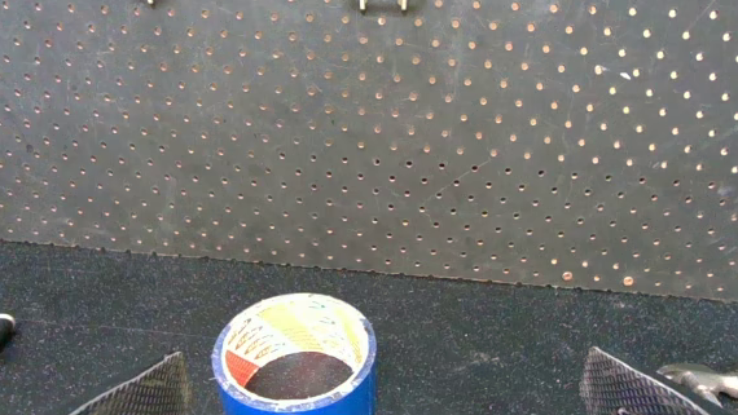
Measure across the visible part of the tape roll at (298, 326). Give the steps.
Physical size ≈ 8.4 cm
Edges: (215, 373), (374, 373)
Apparent size = 374 - 215 = 159 px
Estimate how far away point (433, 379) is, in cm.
28.4
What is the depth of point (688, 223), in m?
0.330
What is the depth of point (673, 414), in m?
0.070
